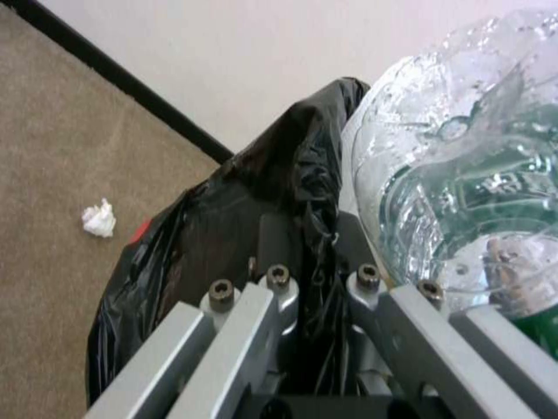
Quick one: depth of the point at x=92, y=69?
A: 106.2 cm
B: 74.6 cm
B
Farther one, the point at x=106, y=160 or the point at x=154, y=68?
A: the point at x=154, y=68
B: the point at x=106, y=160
A
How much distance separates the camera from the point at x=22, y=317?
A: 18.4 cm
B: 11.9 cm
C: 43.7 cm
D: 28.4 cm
C
